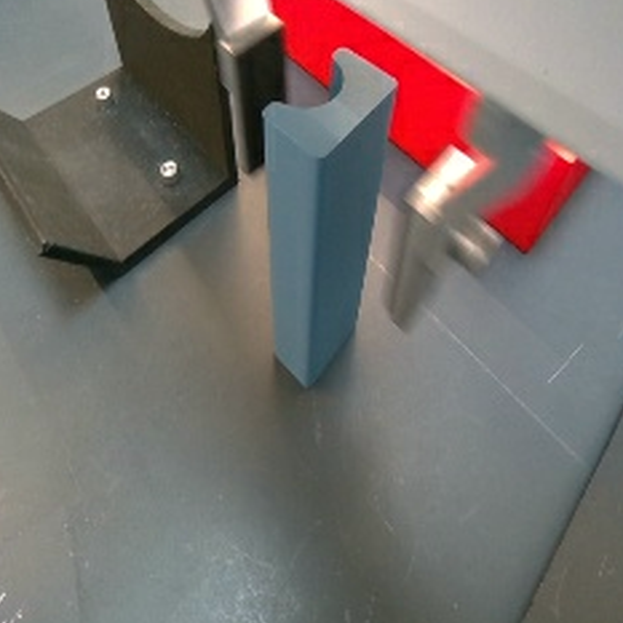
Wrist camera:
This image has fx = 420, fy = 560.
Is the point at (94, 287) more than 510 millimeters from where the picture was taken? no
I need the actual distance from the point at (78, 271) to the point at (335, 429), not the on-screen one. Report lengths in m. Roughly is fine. They're about 0.15 meters apart.
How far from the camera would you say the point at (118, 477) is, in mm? Estimated at 171 millimeters.
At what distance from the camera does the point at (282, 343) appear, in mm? Close to 186 millimeters.
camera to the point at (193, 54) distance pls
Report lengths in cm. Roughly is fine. About 21 centimeters from the camera.
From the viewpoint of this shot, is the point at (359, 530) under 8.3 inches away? yes
